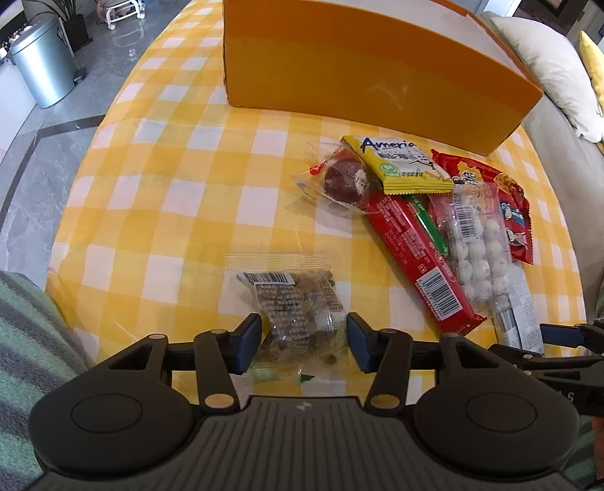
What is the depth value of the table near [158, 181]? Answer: 7.7 in
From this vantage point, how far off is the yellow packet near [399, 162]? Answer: 7.4 in
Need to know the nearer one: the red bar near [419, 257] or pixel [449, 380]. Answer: Pixel [449, 380]
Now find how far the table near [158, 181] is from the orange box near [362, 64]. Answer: 7.3 in
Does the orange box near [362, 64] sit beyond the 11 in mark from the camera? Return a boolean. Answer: False
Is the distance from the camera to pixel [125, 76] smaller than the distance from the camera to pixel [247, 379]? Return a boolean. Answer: False
